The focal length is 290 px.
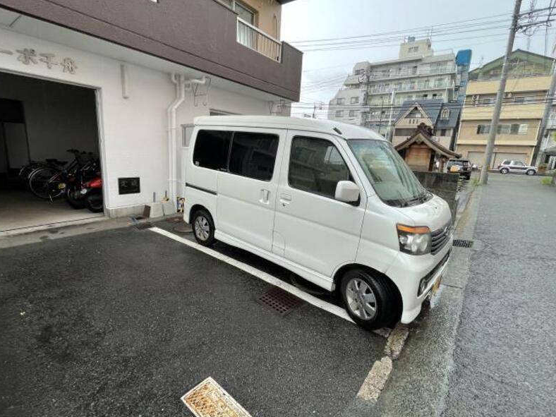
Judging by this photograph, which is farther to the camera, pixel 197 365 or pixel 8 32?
pixel 8 32

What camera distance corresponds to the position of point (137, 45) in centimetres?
500

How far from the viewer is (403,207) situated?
2951 mm

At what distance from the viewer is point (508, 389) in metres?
2.43

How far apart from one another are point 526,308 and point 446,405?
7.63 ft

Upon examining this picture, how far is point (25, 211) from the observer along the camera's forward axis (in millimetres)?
6340

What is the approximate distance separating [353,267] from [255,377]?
4.79 ft

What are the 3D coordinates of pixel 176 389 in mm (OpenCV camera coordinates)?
(-779, 1384, 2135)

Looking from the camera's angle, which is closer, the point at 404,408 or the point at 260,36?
the point at 404,408

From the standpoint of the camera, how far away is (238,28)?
757 centimetres

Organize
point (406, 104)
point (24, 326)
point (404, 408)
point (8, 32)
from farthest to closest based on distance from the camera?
point (406, 104), point (8, 32), point (24, 326), point (404, 408)

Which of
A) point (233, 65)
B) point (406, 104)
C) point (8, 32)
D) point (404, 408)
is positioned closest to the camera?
point (404, 408)

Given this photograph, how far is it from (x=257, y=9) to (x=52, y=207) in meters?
8.30

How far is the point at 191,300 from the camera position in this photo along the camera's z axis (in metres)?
3.34

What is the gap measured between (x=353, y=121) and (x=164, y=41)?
49.5 metres

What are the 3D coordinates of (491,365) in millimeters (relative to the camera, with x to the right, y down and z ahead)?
(1920, 1417, 2696)

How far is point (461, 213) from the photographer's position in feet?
29.4

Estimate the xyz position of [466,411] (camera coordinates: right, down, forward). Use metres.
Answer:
(1.39, 1.50, 2.20)

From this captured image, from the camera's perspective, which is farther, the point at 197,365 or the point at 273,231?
the point at 273,231

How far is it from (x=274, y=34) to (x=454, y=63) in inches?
1890

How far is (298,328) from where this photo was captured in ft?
9.80

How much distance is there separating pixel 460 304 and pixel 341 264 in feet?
5.95

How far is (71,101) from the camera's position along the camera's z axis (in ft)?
32.8
